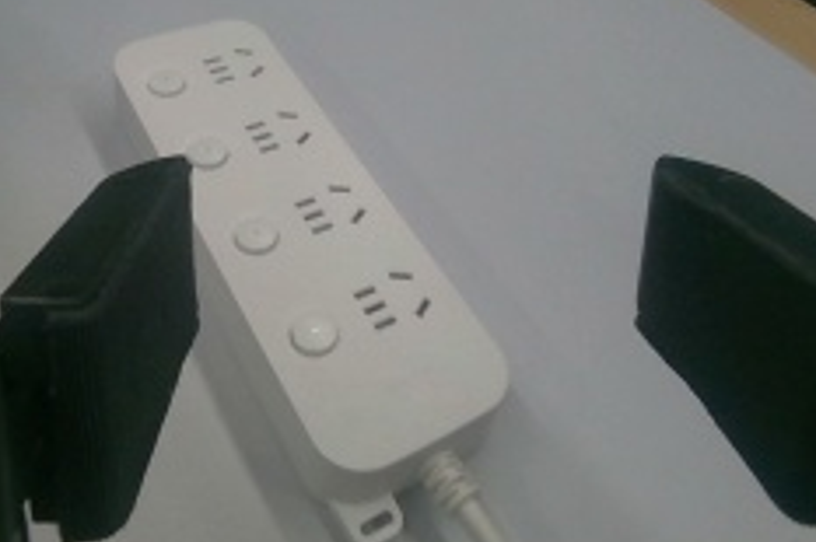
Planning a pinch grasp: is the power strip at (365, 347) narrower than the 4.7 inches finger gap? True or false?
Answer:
True.
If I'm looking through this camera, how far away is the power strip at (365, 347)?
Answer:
Approximately 235 millimeters.
